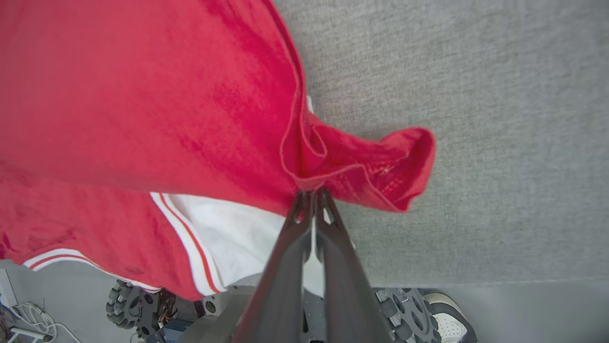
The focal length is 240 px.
Please tell me the depth of the spot at pixel <194, 210> as seen from the camera.
Approximately 12.6 centimeters

Who's closer to the camera, the spot at pixel <76, 216> or the spot at pixel <439, 126>?
The spot at pixel <439, 126>

depth from camera for the spot at pixel <444, 40>
Approximately 8.9 centimeters

how far away is the spot at pixel <194, 210> from the spot at pixel <336, 80>
Approximately 9.9 centimeters

Based on this photo, what's the distance between the spot at pixel <448, 204> and the spot at pixel <439, 126>?
Approximately 3.7 centimeters

Camera-to-spot at pixel <312, 22> range?
Approximately 9.7 centimeters

